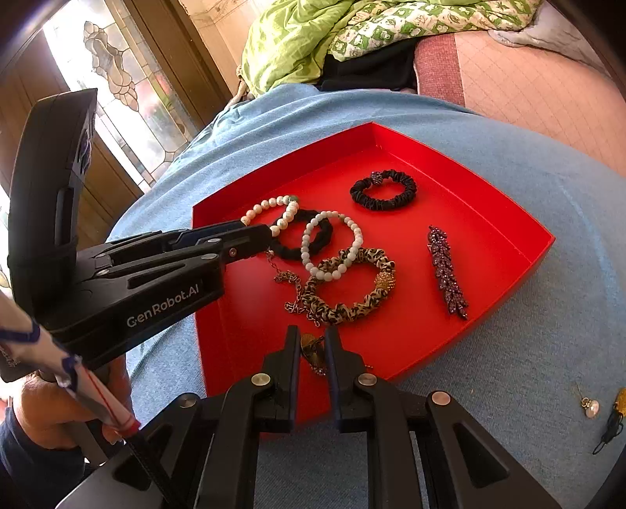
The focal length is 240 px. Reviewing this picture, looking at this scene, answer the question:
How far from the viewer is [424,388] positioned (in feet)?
0.362

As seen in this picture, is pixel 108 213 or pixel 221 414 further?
pixel 108 213

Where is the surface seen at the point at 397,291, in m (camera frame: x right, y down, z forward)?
(0.058, 0.014, 0.149)

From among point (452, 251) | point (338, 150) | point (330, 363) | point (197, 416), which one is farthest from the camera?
point (338, 150)

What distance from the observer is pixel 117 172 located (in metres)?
0.623

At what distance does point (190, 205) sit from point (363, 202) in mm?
255

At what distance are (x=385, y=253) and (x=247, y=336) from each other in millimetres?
117

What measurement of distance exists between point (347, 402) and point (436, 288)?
10.4cm

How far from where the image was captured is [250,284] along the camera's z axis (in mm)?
190

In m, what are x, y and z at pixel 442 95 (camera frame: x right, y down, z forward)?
(0.260, -0.339, 0.319)

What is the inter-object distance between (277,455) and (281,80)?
65.8cm

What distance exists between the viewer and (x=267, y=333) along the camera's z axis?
16.0cm

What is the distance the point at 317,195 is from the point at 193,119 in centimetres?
94.3

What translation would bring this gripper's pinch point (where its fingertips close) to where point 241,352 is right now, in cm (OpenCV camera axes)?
(-4.8, 2.1, 2.8)

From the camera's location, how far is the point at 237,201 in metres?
0.254

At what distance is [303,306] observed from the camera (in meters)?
0.159

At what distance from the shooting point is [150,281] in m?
0.074

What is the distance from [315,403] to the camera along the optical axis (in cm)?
12.4

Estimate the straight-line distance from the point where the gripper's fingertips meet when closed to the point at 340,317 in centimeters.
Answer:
2.4

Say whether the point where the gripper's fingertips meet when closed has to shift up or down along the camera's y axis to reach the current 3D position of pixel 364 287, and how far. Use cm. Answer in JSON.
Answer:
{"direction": "up", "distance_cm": 2.5}

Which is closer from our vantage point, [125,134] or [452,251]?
[452,251]

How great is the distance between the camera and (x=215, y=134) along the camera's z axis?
524 mm

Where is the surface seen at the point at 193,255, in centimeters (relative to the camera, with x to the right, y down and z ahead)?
(-5.4, -0.7, 10.4)

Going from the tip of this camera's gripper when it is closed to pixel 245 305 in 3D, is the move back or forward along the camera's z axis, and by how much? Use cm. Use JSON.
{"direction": "forward", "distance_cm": 5.0}

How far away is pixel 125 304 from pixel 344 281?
132 millimetres

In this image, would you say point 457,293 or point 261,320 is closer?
point 457,293

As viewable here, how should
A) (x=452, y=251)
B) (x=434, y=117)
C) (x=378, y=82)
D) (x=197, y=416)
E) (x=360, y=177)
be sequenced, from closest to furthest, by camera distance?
1. (x=197, y=416)
2. (x=452, y=251)
3. (x=360, y=177)
4. (x=434, y=117)
5. (x=378, y=82)
